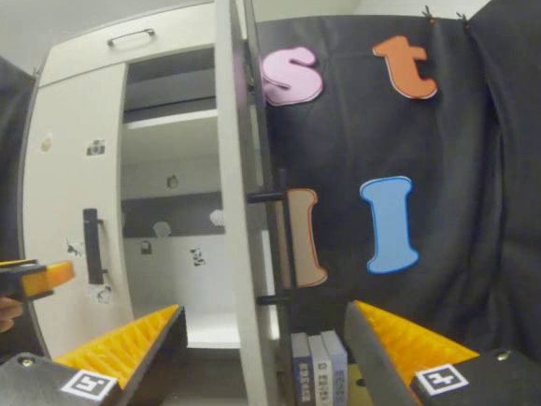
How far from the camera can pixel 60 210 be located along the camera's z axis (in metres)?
0.454

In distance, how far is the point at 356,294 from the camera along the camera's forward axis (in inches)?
31.82

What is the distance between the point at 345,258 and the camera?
2.652 feet

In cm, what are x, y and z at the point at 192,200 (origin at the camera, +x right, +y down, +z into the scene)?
(-20.2, -0.5, 75.9)

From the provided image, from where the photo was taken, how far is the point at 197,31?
1.603ft

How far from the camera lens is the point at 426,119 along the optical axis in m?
0.817

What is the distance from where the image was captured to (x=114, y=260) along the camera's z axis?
1.454ft

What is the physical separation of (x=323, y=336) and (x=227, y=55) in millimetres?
667

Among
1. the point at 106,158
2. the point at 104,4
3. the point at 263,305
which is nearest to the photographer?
the point at 263,305

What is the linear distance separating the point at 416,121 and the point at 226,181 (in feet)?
2.699

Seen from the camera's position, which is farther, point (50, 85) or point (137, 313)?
point (137, 313)

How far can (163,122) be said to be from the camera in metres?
0.500

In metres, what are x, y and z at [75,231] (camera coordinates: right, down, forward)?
(-0.346, 0.064, 0.450)

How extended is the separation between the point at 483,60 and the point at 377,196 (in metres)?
0.762

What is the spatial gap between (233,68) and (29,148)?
54.0cm

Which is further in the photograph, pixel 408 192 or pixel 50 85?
pixel 408 192

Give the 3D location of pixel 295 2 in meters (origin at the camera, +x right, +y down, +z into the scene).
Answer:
(0.221, -1.849, 1.927)

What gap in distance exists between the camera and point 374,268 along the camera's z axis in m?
0.802

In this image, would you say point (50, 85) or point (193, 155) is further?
point (193, 155)

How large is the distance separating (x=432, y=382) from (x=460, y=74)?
1.112 meters

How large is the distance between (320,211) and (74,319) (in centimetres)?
66.9

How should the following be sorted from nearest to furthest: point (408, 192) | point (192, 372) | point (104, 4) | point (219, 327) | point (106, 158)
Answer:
point (106, 158)
point (219, 327)
point (192, 372)
point (408, 192)
point (104, 4)

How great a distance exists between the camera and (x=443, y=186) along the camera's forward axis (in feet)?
2.625
